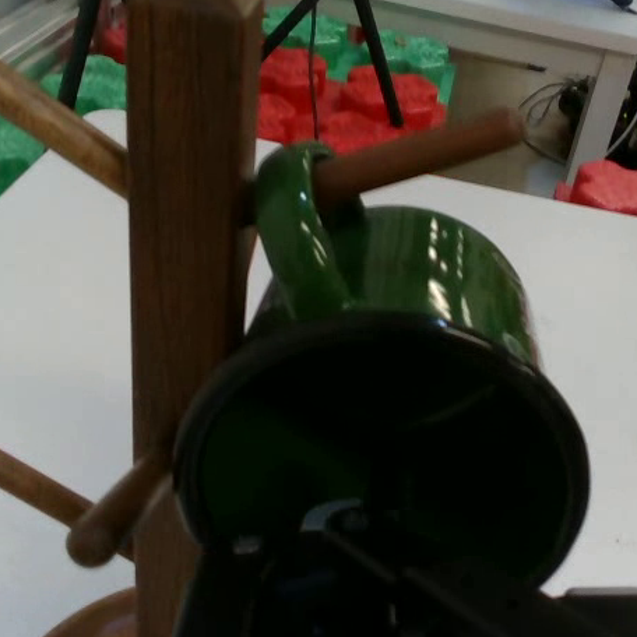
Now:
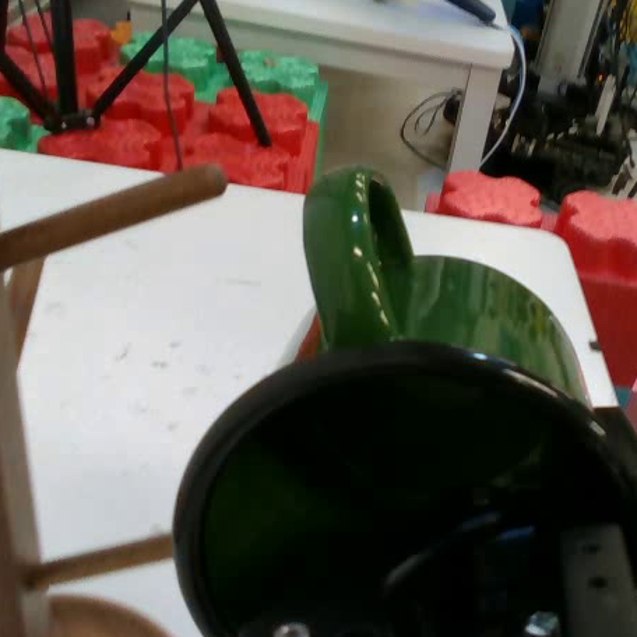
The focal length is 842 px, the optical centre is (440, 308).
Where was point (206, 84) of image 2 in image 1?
[335, 62]
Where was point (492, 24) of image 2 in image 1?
[628, 9]
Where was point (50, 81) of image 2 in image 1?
hidden
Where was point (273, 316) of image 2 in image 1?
hidden
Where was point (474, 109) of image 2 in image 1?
[604, 97]
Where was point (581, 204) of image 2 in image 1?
out of view
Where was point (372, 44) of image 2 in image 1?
[504, 26]
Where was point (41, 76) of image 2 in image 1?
hidden
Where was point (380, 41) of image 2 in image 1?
[513, 23]
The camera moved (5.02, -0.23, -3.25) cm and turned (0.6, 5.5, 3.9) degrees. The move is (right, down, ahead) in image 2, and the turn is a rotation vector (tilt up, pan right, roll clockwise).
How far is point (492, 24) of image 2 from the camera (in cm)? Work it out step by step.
Same point in image 1: (628, 9)
Lens distortion: small
Without the rotation = (628, 9) rotated by (-0.6, -5.5, -3.9) degrees = (524, 14)
Shift in x = 524 - 492 = 32 px
Pixels from centre = 524 - 440 = 84 px
Depth = (focal length · move right - pixels from centre · move ahead) / shift = (842 · 5.02 - 84 · (-3.25)) / 32 = (4226.84 - (-273)) / 32 = 4499.84 / 32 = 140.6 cm
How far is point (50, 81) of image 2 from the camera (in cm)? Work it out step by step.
Same point in image 1: hidden, so can't triangulate
Depth by eye ≈ 108.9 cm
